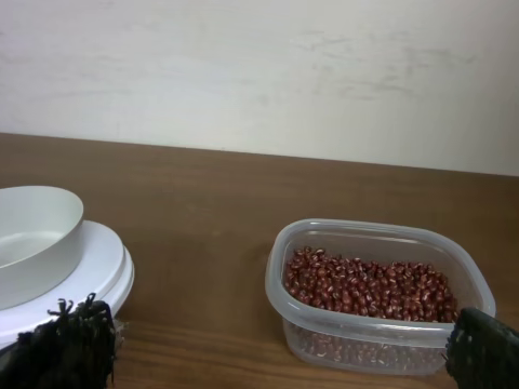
Prompt: After a 24 centimeters push forward along its pointing axis, is the end effector still shy of the white bowl located at [12, 244]? Write 1 for yes and 0 for no.
Response: 0

Prompt: What side-to-side motion aligns the claw with the white bowl located at [12, 244], in centimeters? Use a full sentence.
Response: To line the gripper up with the white bowl located at [12, 244], it needs to move 24.6 centimeters left.

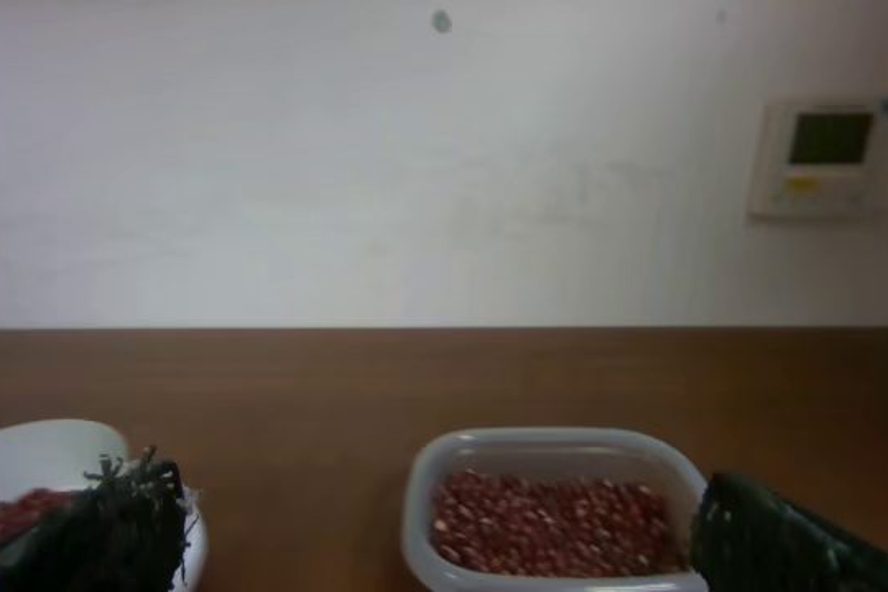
Prompt: After a 8.8 centimeters push forward along its pointing axis, is the end effector still shy of the white bowl located at [33, 454]? Write 1 for yes and 0 for no.
Response: 1

Prompt: What side-to-side motion aligns the claw with the white bowl located at [33, 454], in centimeters? Use a full sentence.
Response: To line the gripper up with the white bowl located at [33, 454], it needs to move 25.4 centimeters left.

